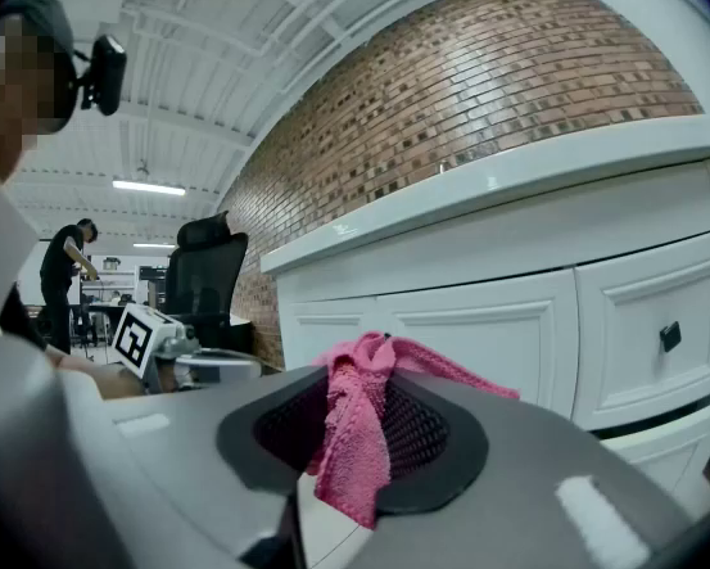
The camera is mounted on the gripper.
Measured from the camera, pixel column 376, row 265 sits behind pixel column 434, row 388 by 26.3 centimetres.
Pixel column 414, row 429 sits 7.0 centimetres from the camera.
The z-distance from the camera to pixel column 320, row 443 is 9.0 centimetres.
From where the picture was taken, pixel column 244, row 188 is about 209.4 centimetres away.
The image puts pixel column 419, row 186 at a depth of 23.7 centimetres.
